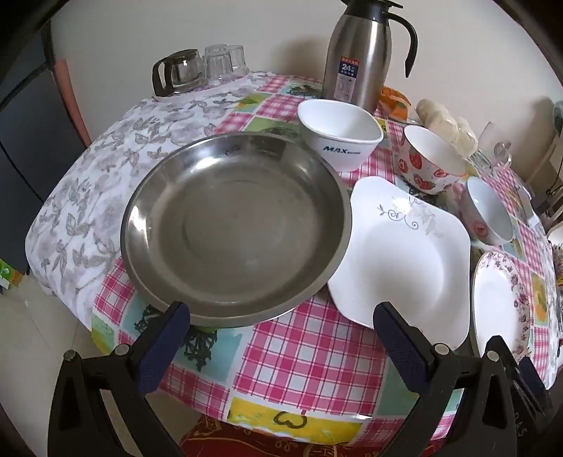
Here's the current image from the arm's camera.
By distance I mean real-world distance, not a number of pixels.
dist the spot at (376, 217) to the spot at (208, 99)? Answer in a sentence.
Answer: Measured in 3D, the distance from the spot at (376, 217) to the spot at (208, 99) is 42.0 centimeters.
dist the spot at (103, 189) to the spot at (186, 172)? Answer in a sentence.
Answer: Measured in 3D, the distance from the spot at (103, 189) to the spot at (186, 172) is 15.8 centimeters.
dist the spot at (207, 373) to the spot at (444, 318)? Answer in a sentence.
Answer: Measured in 3D, the distance from the spot at (207, 373) to the spot at (444, 318) is 22.8 centimeters.
